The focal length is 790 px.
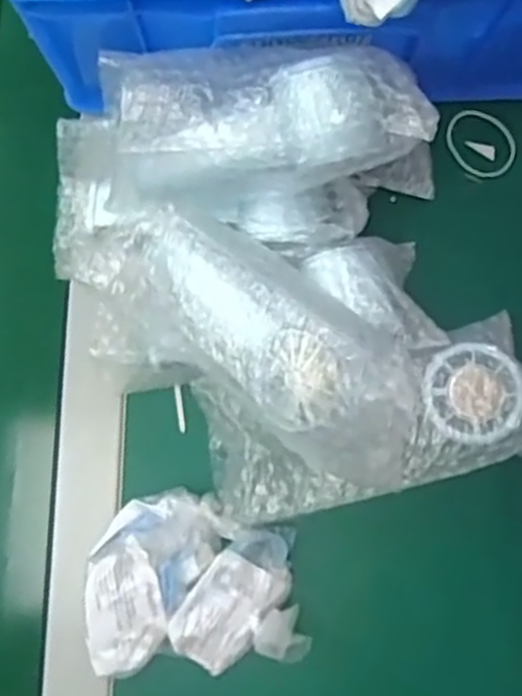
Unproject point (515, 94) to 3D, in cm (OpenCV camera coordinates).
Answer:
(17.6, -17.5, 53.8)

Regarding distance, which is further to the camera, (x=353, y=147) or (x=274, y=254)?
(x=274, y=254)

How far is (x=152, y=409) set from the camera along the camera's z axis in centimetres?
51.8

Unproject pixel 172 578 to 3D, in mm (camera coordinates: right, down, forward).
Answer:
(-53, 135, 485)

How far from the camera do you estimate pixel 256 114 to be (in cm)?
42.3

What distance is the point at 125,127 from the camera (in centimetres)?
42.2

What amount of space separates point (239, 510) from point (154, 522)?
5.9 cm

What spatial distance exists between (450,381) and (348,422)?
99mm

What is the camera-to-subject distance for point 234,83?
424 millimetres

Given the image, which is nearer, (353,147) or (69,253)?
(353,147)

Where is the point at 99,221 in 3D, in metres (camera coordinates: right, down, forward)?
(-0.105, -0.082, 0.504)

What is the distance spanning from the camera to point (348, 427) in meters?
0.394

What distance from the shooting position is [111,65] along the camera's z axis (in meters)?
0.452

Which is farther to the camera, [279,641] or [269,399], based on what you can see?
[279,641]

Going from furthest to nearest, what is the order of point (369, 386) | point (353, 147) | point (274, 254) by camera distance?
point (274, 254) → point (353, 147) → point (369, 386)

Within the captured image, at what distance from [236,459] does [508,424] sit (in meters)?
0.155

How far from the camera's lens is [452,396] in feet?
1.511

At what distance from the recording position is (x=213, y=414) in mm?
479

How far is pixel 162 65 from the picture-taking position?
42.2 centimetres

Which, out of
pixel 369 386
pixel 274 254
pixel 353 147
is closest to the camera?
pixel 369 386

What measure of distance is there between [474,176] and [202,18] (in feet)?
0.755

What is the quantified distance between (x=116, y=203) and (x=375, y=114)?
0.173 meters

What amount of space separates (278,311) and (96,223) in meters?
0.160
